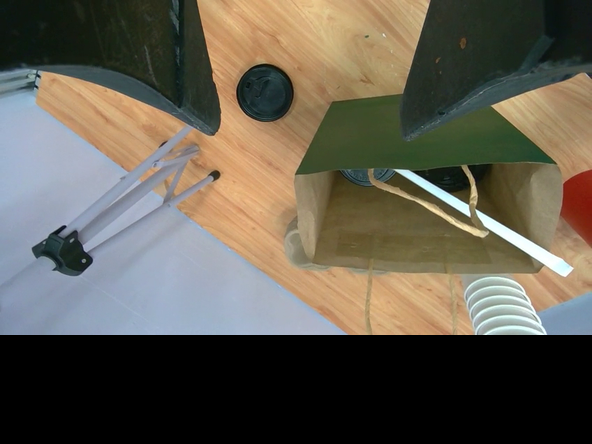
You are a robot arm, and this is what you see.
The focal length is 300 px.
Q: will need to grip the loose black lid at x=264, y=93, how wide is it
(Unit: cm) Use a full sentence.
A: From the image, the width of the loose black lid at x=264, y=93 is estimated at 9.3 cm.
